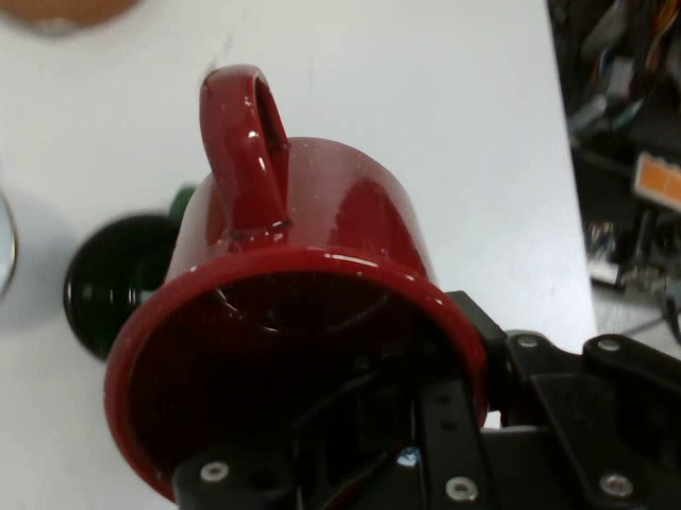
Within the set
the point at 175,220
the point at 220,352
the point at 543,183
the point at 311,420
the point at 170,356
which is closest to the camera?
the point at 311,420

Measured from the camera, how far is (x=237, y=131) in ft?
0.432

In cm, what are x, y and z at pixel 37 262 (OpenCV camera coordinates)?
(-20.3, 0.6, 43.4)

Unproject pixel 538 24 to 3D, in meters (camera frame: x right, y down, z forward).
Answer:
(0.135, -0.157, 0.444)

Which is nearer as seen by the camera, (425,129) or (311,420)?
(311,420)

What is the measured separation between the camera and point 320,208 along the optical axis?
0.149 meters

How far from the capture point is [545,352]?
0.144 metres

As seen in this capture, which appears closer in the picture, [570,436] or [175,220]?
[570,436]

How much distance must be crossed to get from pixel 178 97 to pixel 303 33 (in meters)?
0.097

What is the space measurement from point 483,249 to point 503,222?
23 mm

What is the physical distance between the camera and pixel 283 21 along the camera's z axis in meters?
0.449

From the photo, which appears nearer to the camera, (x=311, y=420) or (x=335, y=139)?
(x=311, y=420)

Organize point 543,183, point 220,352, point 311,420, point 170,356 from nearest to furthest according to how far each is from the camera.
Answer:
1. point 311,420
2. point 170,356
3. point 220,352
4. point 543,183

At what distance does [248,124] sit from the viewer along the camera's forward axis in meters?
0.133

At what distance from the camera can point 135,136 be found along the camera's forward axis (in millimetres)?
444

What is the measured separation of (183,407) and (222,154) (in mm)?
83

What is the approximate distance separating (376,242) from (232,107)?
0.042m

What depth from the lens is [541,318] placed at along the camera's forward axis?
17.13 inches

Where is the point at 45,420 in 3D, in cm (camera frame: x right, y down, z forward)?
(-19.5, 11.0, 42.9)

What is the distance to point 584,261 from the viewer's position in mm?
440

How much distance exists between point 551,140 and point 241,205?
35.3 cm

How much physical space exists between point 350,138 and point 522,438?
0.346 meters

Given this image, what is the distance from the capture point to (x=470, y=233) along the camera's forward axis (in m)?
0.438
